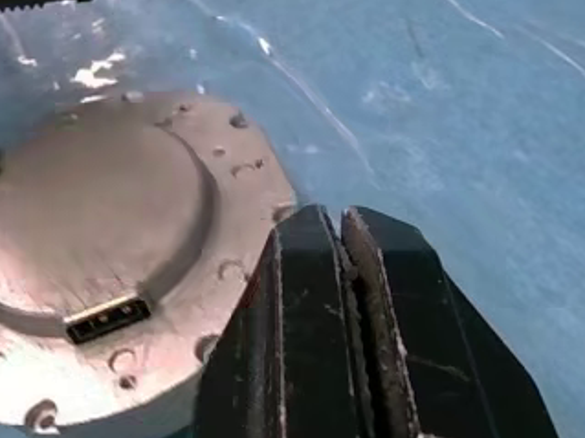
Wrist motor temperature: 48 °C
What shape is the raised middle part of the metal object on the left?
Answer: Round, like a disc
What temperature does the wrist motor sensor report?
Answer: 48 °C
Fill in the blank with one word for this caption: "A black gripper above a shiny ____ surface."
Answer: Blue
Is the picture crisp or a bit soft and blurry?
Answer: A bit soft and blurry
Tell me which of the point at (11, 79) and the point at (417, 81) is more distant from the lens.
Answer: the point at (11, 79)
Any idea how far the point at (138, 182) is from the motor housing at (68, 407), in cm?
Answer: 4.9 cm
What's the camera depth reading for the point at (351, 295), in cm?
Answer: 7.6 cm
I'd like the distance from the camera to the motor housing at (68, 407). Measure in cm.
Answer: 13.8 cm
